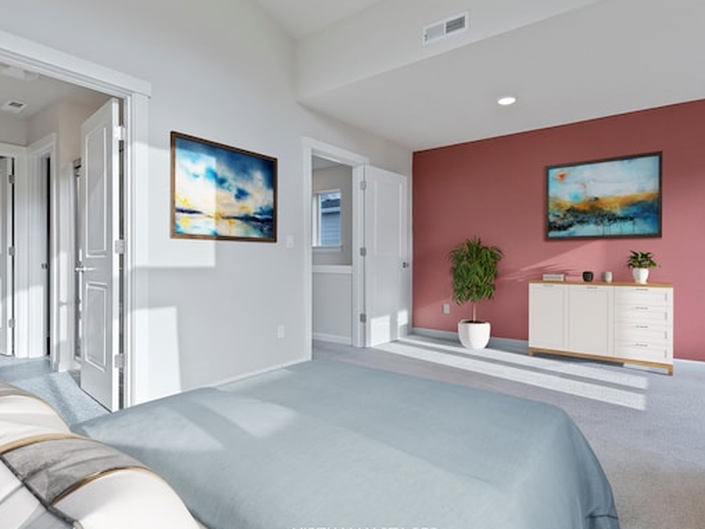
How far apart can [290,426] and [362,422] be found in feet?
0.94

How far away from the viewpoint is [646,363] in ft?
12.1

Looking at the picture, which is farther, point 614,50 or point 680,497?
point 614,50

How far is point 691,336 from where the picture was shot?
3.78m

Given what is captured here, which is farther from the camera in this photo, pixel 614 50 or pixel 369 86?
pixel 369 86

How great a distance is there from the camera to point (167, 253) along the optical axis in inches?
115

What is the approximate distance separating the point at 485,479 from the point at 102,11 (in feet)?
10.5

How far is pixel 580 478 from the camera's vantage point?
1.24 metres

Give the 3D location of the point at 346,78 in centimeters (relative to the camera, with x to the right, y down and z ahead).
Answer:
(-5, -163, 351)

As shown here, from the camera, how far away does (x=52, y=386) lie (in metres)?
3.33

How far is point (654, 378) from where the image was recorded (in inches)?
137

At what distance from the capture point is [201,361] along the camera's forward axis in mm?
3129

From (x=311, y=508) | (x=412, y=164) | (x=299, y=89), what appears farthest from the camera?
(x=412, y=164)

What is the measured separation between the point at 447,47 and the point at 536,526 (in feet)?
9.76

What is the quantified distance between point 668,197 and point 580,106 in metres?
1.23

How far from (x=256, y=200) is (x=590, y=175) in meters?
3.48

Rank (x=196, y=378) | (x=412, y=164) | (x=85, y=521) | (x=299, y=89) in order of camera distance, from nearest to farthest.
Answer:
(x=85, y=521), (x=196, y=378), (x=299, y=89), (x=412, y=164)

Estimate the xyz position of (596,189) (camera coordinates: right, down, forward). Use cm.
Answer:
(258, -80, 421)

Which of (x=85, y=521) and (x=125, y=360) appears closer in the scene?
(x=85, y=521)

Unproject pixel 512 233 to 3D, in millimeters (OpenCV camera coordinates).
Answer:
(1909, -365, 4761)

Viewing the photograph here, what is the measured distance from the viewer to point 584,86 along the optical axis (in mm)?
3434

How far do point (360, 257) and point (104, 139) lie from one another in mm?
2754

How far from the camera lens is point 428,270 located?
217 inches
